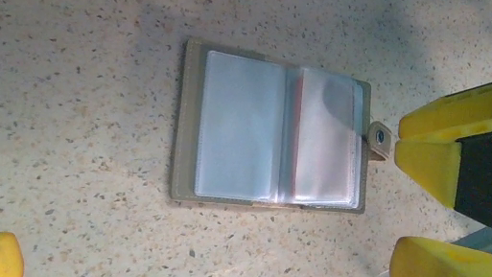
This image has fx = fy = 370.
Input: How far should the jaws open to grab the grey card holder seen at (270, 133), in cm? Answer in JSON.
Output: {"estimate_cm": 10.2}
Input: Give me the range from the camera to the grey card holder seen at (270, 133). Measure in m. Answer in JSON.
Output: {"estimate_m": 0.255}
